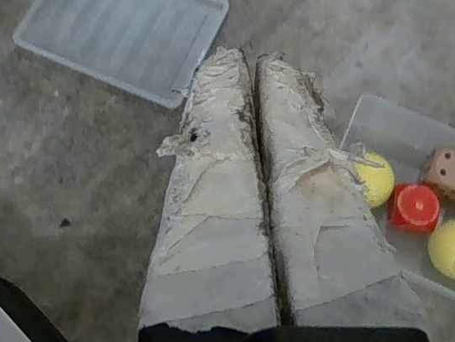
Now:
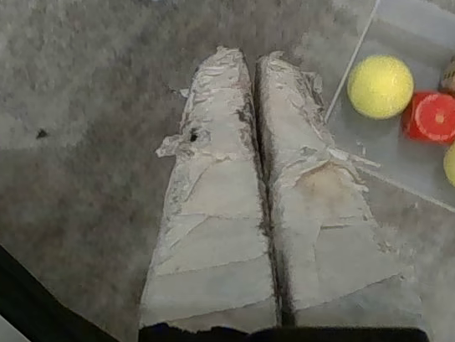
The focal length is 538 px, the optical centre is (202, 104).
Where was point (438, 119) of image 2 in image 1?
[418, 206]
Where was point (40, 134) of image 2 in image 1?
[63, 223]
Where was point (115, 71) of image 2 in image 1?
[134, 168]
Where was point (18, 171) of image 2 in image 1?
[40, 257]
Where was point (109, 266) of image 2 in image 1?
out of view
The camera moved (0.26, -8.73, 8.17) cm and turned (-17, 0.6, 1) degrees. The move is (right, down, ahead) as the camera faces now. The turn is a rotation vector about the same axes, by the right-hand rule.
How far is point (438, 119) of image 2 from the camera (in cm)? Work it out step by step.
In image 1: (418, 206)
Lens distortion: small
Corrected for the turn = (418, 206) rotated by (17, -0.6, -1) degrees = (410, 41)
Disparity in y = 41 - 119 = -78 px
Pixels from centre = 41 - 104 = -63 px
Depth = (focal length × move down - pixels from centre × move ahead) / disparity = (538 × (-8.73) - (-63) × 8.17) / (-78) = (-4696.74 - (-514.71)) / (-78) = -4182.03 / (-78) = 53.6 cm
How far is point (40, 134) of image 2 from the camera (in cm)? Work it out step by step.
In image 1: (63, 223)
Lens distortion: small
Corrected for the turn = (63, 223) rotated by (17, -0.6, -1) degrees = (61, 64)
Disparity in y = 64 - 134 = -70 px
Pixels from centre = 64 - 104 = -40 px
Depth = (focal length × move down - pixels from centre × move ahead) / disparity = (538 × (-8.73) - (-40) × 8.17) / (-70) = (-4696.74 - (-326.8)) / (-70) = -4369.94 / (-70) = 62.4 cm
